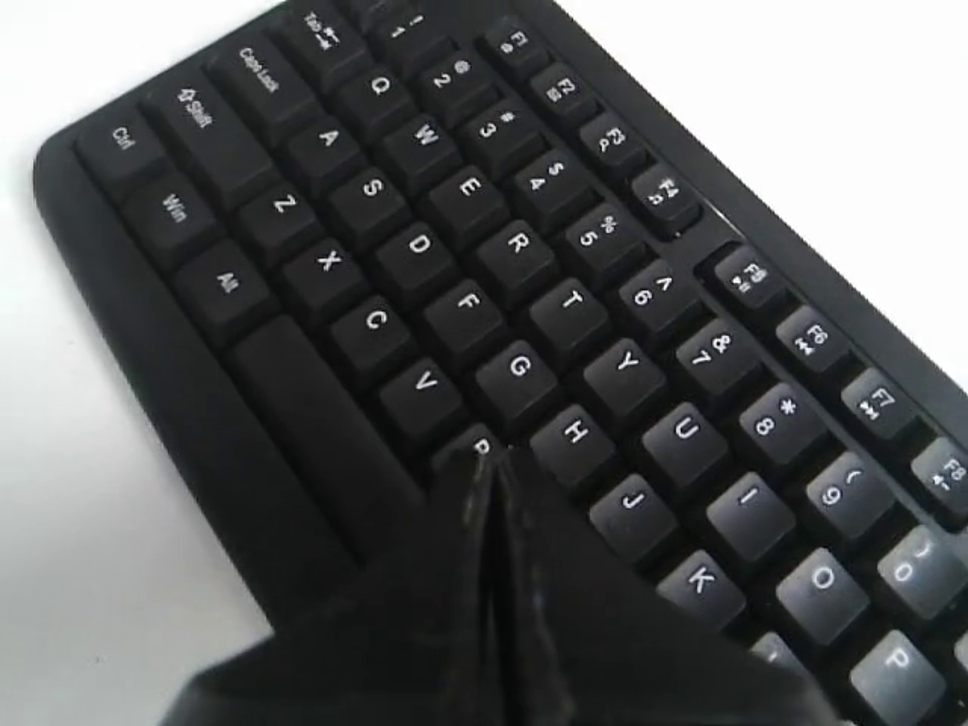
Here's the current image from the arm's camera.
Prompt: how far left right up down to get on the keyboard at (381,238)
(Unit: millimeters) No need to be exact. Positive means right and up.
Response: (-25, 33)

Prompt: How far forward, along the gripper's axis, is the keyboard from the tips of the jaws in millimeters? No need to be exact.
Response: 75

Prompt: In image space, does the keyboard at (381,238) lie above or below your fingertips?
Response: above

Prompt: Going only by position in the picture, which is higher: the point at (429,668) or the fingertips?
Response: the fingertips

